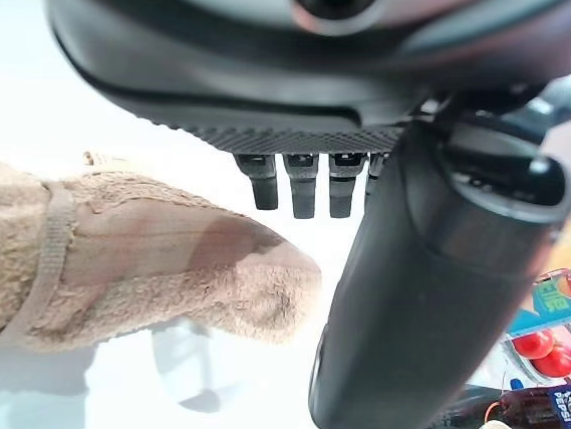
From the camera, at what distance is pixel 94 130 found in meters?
0.210

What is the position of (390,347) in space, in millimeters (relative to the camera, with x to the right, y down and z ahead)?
(22, 28, 60)

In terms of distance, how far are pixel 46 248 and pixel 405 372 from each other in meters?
0.099

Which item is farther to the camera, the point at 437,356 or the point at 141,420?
the point at 141,420

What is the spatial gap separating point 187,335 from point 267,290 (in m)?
0.059

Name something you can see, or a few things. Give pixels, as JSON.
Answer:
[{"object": "cloth", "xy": [129, 269]}]

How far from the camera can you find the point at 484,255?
46mm

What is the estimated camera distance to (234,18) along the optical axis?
4.5cm

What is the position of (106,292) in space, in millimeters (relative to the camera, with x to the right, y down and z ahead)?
(-58, 26, 103)

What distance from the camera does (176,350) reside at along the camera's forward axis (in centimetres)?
16.7

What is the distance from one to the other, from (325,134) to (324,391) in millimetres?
66

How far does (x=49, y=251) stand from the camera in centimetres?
9.0

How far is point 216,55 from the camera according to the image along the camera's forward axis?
0.164ft

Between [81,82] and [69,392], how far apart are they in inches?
7.30

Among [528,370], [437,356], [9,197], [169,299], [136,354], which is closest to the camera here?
[437,356]

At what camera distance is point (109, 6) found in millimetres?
46

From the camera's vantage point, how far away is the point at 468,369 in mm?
57

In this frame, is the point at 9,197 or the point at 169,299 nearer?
the point at 9,197
